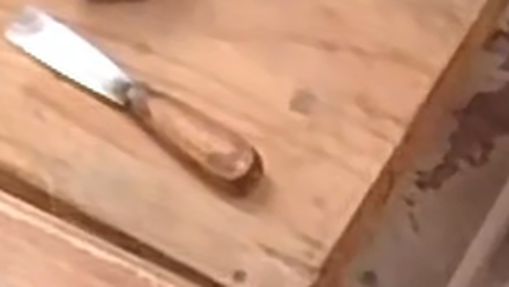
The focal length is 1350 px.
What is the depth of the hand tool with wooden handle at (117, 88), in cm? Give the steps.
Edges: (17, 14), (257, 182)
True size ≈ 15.6 cm
Apparent size = √((257 − 17)² + (182 − 14)²) = 293 px
Distance from the camera = focal length × true size / apparent size = 1350 × 15.6 / 293 = 71.9 cm
